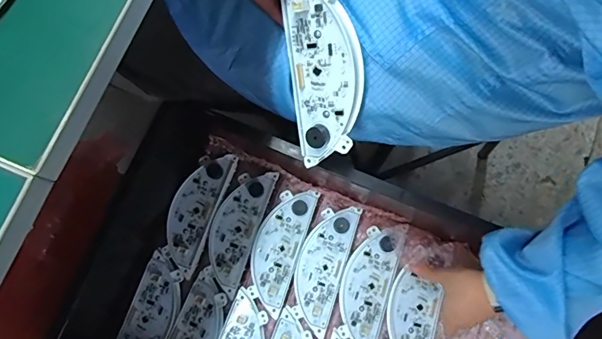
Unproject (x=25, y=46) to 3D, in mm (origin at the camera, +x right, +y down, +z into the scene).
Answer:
(-130, -58, 198)

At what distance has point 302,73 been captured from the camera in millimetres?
393

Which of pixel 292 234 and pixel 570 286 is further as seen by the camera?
pixel 292 234

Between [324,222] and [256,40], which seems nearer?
[256,40]

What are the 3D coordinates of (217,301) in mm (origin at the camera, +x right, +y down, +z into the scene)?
(-115, 180, 576)

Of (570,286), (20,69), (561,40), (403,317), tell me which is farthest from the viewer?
(403,317)

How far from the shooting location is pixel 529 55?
0.35 meters

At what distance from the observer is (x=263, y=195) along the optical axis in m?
0.60

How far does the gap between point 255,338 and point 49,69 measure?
18.23 inches

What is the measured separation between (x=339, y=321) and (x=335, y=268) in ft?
0.24

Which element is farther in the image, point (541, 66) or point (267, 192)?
point (267, 192)

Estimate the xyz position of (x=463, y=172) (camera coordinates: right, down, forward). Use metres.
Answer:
(0.373, 0.006, 0.967)

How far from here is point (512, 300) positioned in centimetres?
39.3

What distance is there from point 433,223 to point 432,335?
5.83 inches

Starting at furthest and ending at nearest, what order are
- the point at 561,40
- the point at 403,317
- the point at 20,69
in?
the point at 403,317
the point at 561,40
the point at 20,69

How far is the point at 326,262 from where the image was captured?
581 mm

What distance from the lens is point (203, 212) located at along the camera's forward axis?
23.48 inches

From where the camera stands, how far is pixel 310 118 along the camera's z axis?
0.41 meters

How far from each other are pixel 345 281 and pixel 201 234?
0.21 meters

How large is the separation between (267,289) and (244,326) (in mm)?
57

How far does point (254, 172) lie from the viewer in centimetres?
61.2

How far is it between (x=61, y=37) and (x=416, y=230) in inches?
19.00

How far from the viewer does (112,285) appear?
1.878 feet
